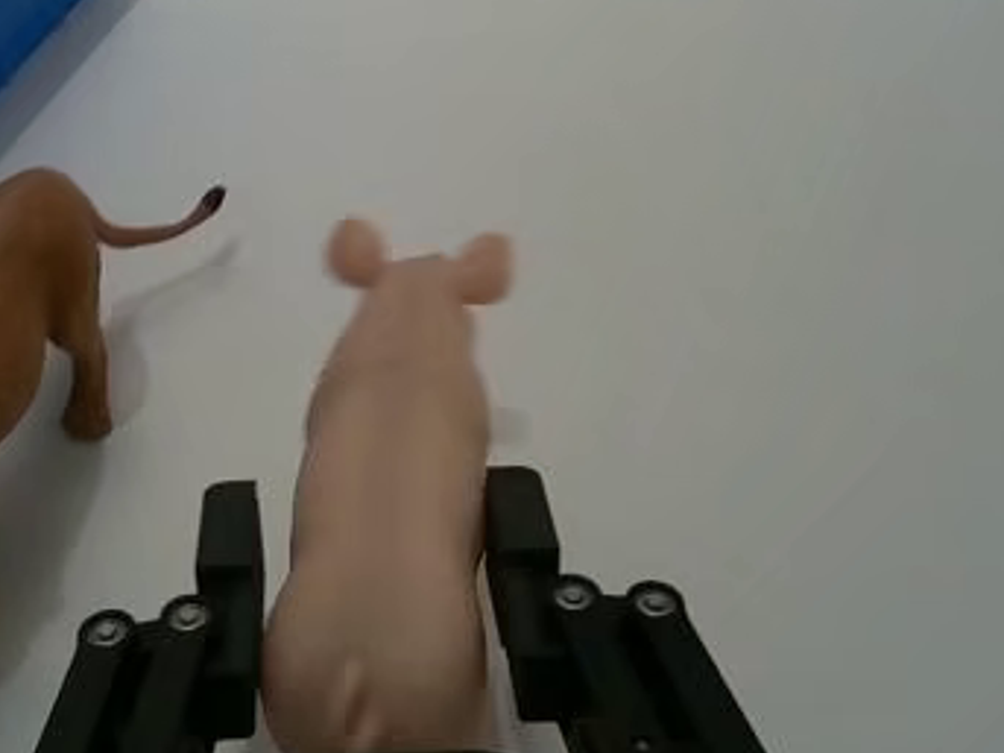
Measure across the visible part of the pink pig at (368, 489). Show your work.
Physical size ≈ 2.6 cm
Opposite edges: (298, 486), (482, 495)
Size in pixels = sqrt((482 - 298)^2 + (495 - 486)^2) = 184 px
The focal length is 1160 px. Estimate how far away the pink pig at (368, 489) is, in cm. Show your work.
Distance from the camera = focal length * physical size / size in pixels = 1160 * 2.6 / 184 = 16.4 cm
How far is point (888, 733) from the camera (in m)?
0.182
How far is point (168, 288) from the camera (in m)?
0.247
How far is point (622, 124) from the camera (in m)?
0.280
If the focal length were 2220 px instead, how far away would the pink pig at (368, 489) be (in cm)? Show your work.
Distance from the camera = focal length * physical size / size in pixels = 2220 * 2.6 / 184 = 31.4 cm
